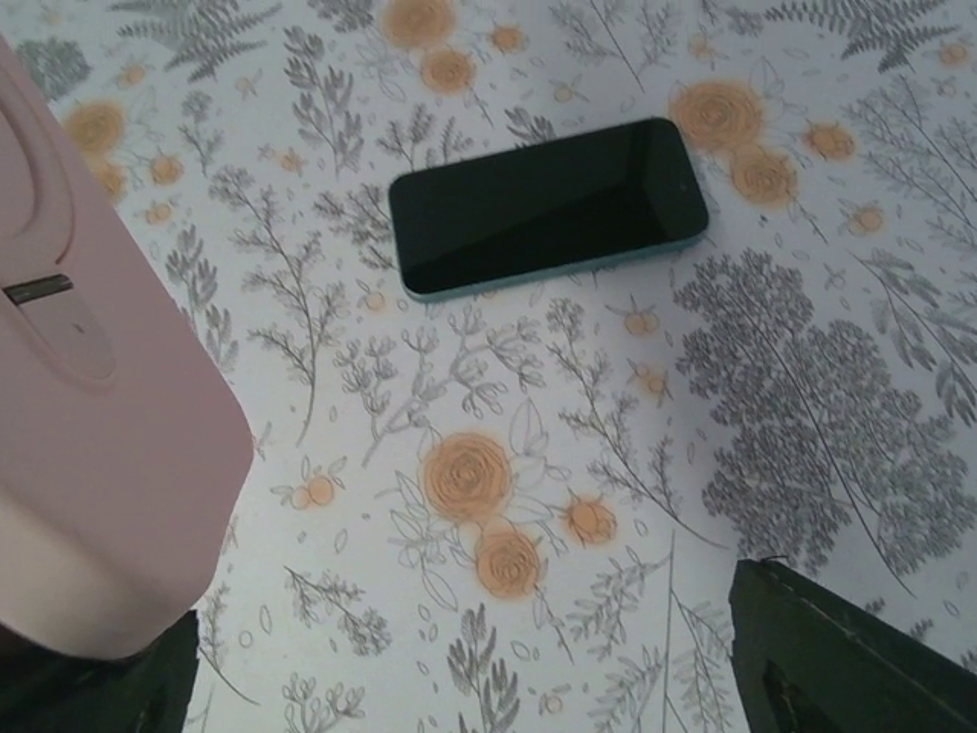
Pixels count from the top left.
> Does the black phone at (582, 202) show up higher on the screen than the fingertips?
Yes.
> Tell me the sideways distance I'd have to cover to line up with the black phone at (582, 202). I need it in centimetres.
5.3 centimetres right.
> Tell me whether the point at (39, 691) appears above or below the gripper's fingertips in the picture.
Below.
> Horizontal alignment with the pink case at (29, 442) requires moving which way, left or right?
Left.
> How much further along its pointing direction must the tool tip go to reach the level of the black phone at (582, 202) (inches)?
Approx. 9.7 inches.
